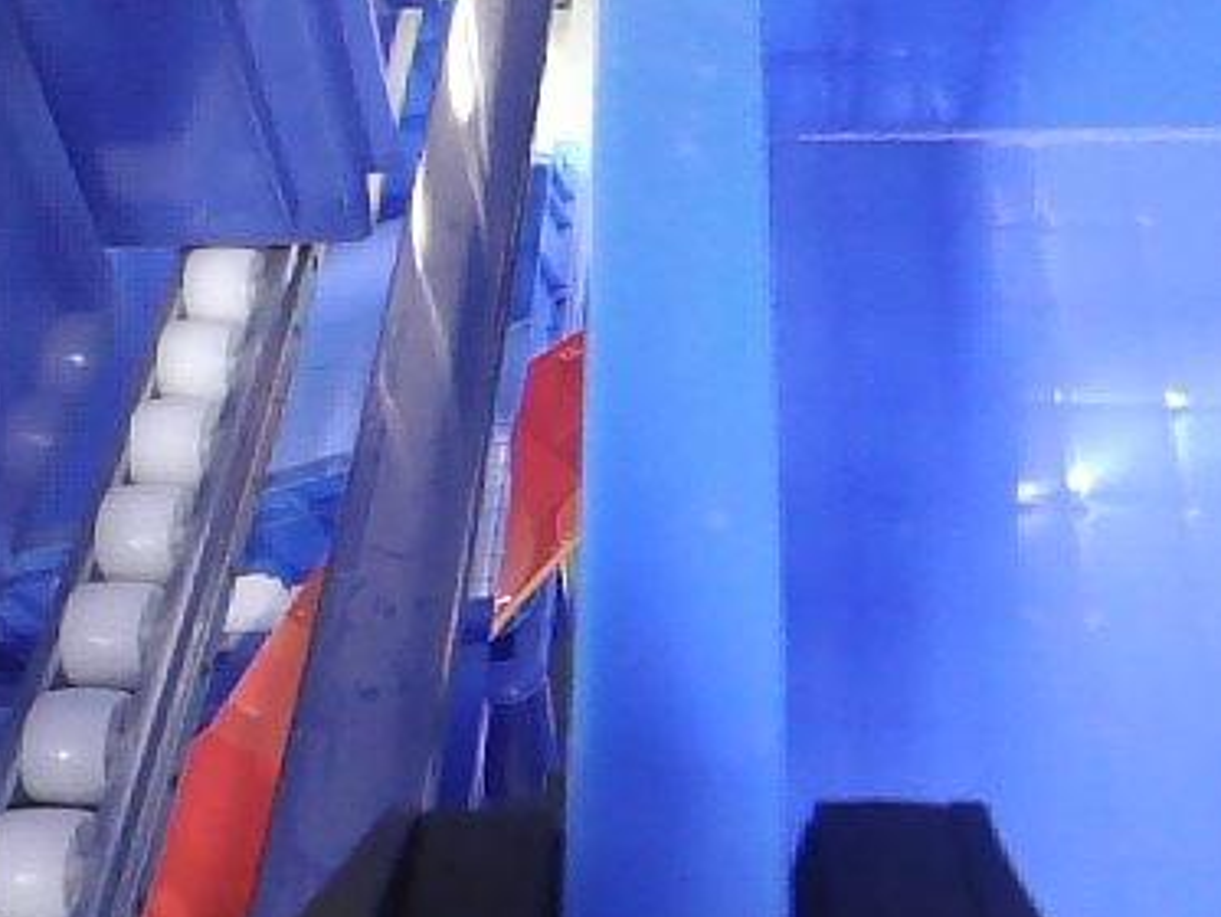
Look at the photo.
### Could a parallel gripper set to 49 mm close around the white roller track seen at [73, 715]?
yes

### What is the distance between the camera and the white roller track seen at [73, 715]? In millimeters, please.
~430 mm

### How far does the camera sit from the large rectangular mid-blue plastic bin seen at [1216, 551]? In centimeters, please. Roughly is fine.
~30 cm

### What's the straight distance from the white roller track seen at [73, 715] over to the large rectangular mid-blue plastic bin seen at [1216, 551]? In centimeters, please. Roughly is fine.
~29 cm

